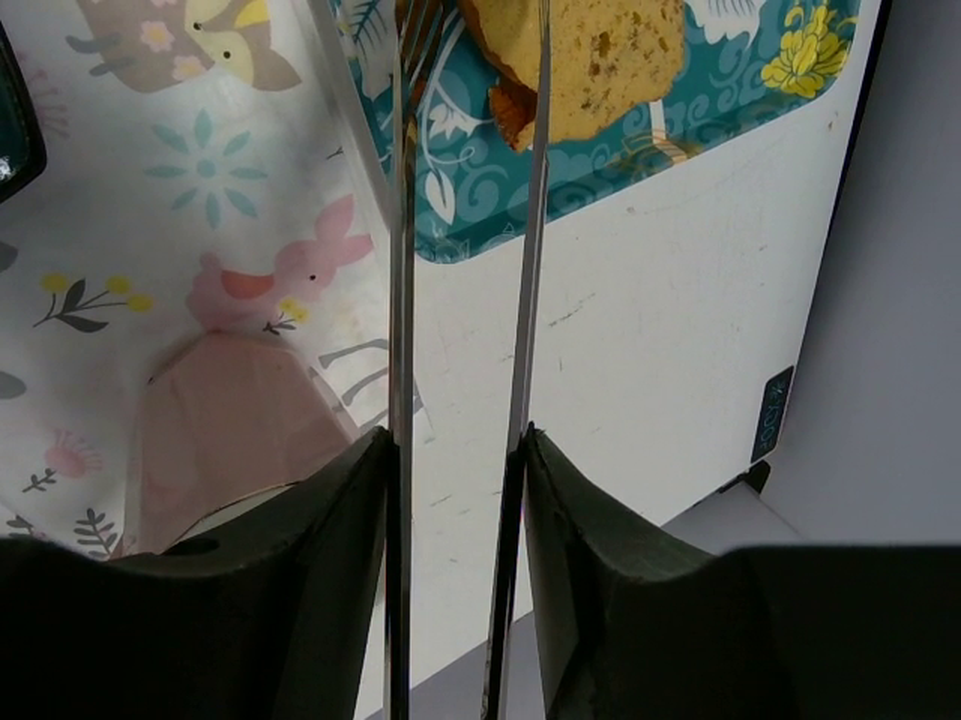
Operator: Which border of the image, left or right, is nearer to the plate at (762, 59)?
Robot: right
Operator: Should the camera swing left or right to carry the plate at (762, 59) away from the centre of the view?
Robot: left
